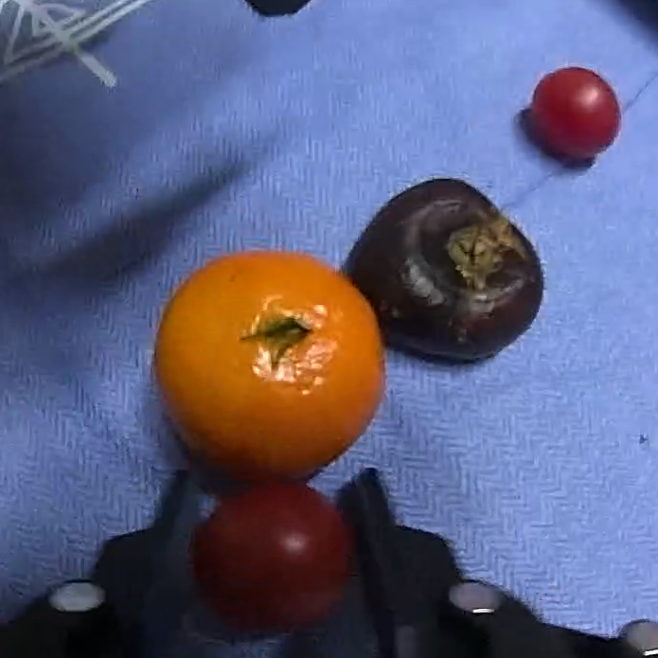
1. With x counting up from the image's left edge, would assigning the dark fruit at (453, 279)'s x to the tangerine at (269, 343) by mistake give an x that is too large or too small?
Too large.
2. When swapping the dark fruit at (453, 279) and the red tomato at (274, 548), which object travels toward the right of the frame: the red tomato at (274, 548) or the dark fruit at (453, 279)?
The red tomato.
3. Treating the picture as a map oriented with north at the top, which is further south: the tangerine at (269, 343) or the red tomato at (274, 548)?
The red tomato.
